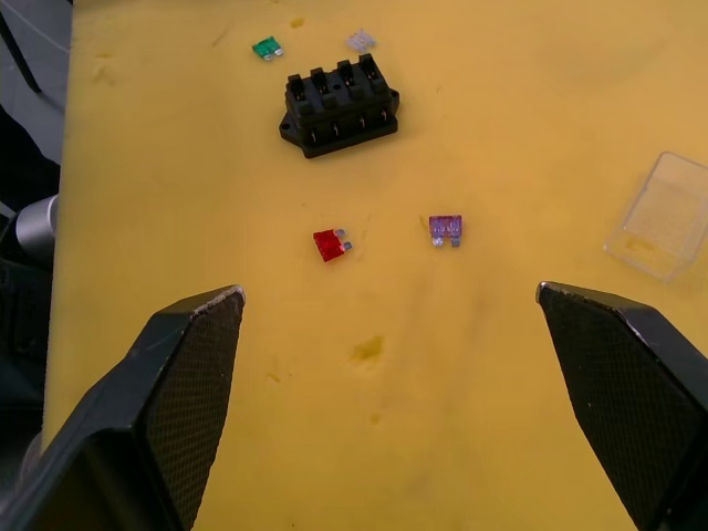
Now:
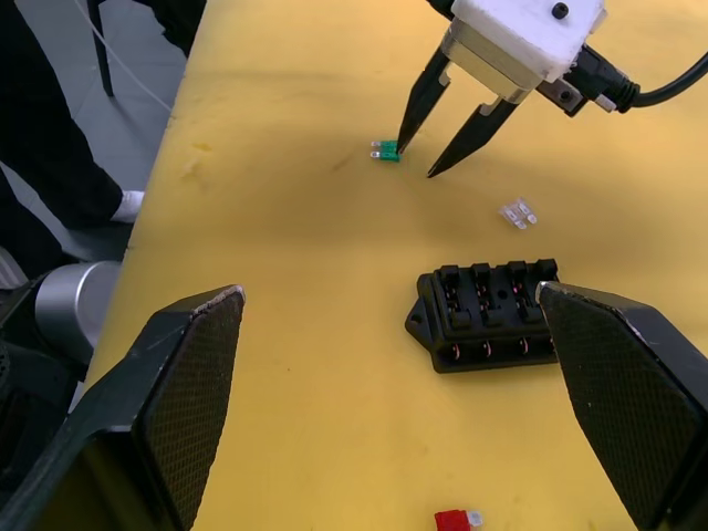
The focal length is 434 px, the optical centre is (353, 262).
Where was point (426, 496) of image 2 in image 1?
[306, 228]
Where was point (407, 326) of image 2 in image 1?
[282, 135]
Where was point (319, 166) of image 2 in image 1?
[199, 46]
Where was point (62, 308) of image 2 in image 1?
[39, 230]
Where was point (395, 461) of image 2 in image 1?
[283, 215]
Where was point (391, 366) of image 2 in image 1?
[273, 162]
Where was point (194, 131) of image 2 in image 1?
[93, 45]
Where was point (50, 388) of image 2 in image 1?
[48, 287]
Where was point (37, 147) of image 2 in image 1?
out of view
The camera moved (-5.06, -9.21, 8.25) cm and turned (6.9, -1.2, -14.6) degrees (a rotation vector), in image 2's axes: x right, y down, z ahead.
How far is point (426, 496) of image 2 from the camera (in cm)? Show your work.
Same point in image 1: (306, 228)
Lens distortion: small
Without the rotation = (306, 228) rotated by (-6.9, 1.2, 14.6) degrees = (319, 270)
Parallax in y = 270 - 496 = -226 px
Pixels from centre = 270 - 262 = 8 px
Depth = (focal length * move down - pixels from centre * move ahead) / parallax = (434 * (-9.21) - 8 * 8.25) / (-226) = (-3997.14 - 66) / (-226) = -4063.14 / (-226) = 18.0 cm
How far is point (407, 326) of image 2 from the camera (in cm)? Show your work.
Same point in image 1: (282, 135)
Lens distortion: small
Without the rotation = (282, 135) rotated by (-6.9, 1.2, 14.6) degrees = (320, 178)
Parallax in y = 178 - 326 = -148 px
Pixels from centre = 178 - 262 = -84 px
Depth = (focal length * move down - pixels from centre * move ahead) / parallax = (434 * (-9.21) - (-84) * 8.25) / (-148) = (-3997.14 - (-693)) / (-148) = -3304.14 / (-148) = 22.3 cm
